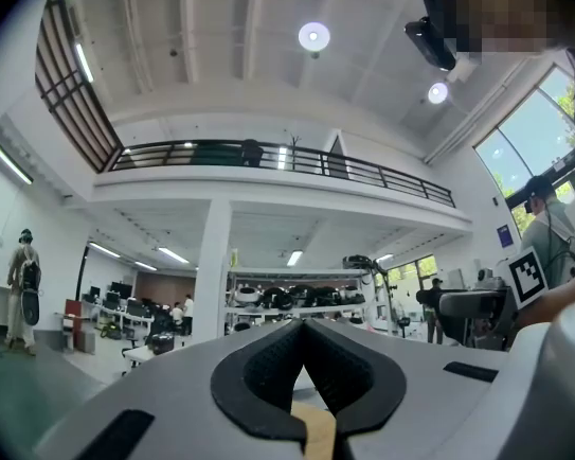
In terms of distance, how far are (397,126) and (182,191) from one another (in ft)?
19.211

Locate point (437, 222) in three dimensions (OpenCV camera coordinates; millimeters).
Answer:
(2927, -202, 2399)

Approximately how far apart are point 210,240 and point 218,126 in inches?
186.41

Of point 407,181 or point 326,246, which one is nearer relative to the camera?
point 407,181

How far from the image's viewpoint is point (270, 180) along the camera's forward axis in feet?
6.540

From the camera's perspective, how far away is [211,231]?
1.696 meters

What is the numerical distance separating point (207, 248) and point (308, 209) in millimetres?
1303

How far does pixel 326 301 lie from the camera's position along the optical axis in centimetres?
176.1

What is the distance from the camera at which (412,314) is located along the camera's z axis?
4481 mm

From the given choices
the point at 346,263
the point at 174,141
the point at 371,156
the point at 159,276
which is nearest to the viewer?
the point at 346,263

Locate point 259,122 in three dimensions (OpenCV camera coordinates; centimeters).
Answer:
(-89.8, -339.8, 456.8)

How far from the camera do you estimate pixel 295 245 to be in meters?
3.910

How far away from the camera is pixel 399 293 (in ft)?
17.595

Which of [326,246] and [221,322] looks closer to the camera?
[221,322]

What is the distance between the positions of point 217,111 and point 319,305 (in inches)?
168.70

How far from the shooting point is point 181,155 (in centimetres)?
234.4

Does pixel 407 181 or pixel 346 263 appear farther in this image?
pixel 407 181

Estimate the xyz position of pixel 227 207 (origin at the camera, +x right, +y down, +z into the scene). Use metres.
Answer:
(-0.718, -0.275, 1.856)

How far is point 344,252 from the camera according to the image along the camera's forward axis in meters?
4.523

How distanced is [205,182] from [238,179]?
42.9 centimetres

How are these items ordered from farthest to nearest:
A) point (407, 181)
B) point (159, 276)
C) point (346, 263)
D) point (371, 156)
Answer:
point (159, 276) > point (371, 156) > point (407, 181) > point (346, 263)

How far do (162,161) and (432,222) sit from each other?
16.120ft

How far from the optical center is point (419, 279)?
445.3cm
